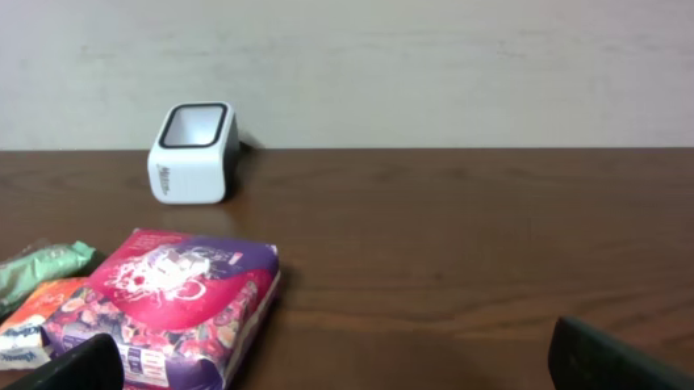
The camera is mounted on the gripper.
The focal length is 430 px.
Query: How far is the surface at 341,30 away from the surface at 465,382 (metres)?
Result: 0.42 metres
Query: The surface at 448,331 nearer to the lens than the surface at 297,88?
Result: yes
Query: Work out how far the surface at 70,246 is from the camera's viewpoint. Give it in metres.
Result: 0.36 metres
Query: does the surface at 71,315 exceed 0.4 metres in distance from the camera
Result: no
Query: Depth to the surface at 341,30, please. Give it in metres.
Result: 0.53 metres
